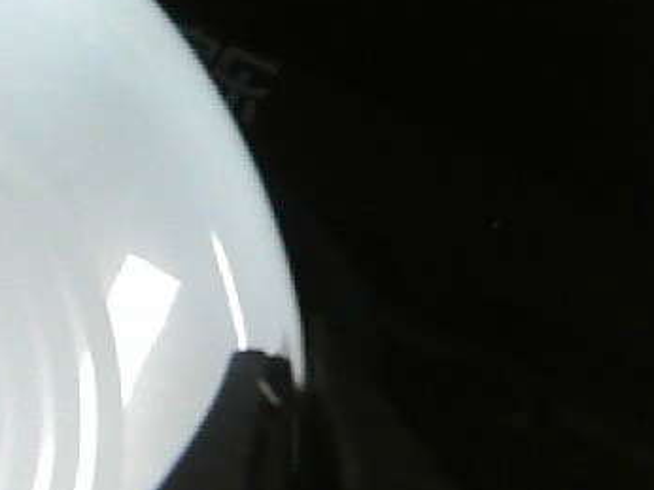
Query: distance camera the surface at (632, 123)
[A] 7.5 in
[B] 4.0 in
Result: A
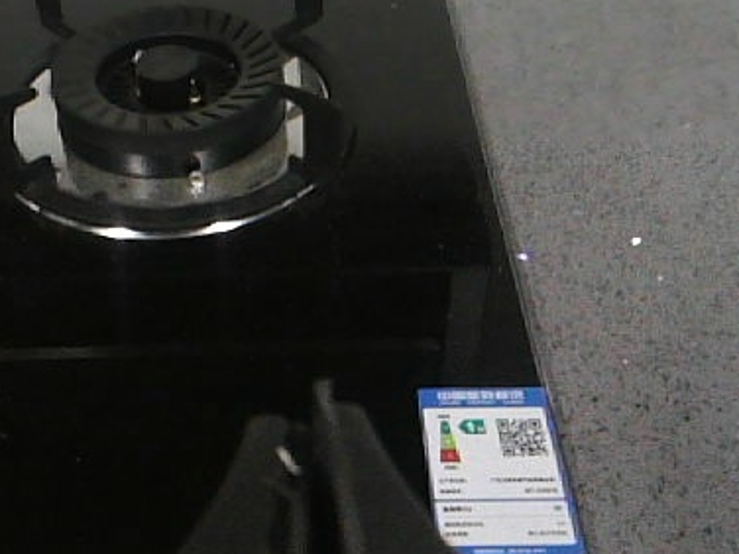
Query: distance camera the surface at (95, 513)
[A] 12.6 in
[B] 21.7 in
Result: A
